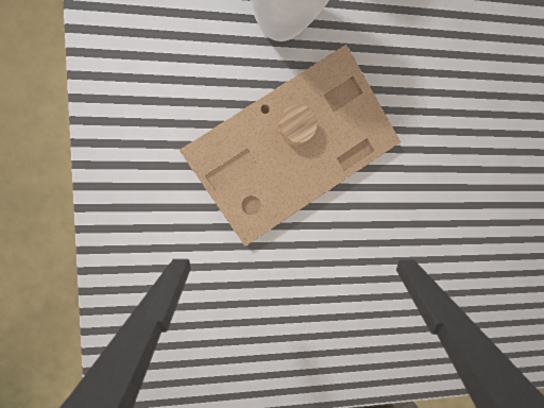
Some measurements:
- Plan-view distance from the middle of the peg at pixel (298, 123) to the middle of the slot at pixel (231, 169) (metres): 0.062
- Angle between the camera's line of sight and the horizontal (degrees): 82
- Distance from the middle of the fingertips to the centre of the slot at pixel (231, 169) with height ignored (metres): 0.060
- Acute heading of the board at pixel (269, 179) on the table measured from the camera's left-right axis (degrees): 33
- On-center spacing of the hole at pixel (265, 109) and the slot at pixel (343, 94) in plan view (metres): 0.066
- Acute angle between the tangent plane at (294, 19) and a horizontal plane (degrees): 83
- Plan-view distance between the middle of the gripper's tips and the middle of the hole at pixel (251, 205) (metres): 0.027
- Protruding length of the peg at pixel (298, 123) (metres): 0.014
